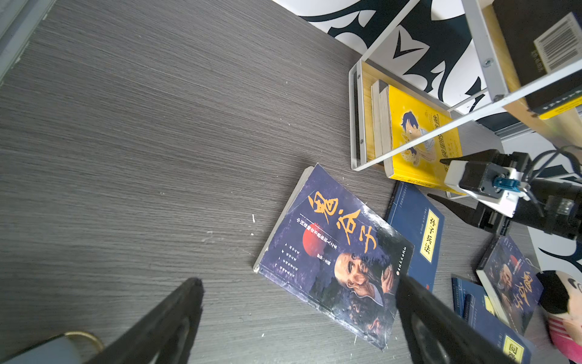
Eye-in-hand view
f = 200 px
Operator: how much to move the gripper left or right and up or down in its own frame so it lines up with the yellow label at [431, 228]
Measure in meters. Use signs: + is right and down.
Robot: 0.262, 0.177
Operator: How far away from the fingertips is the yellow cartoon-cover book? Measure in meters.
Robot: 0.312
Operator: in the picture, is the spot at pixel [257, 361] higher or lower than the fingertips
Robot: lower
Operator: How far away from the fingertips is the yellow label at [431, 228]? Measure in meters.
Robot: 0.401
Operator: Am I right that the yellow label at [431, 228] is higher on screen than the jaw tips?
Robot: yes
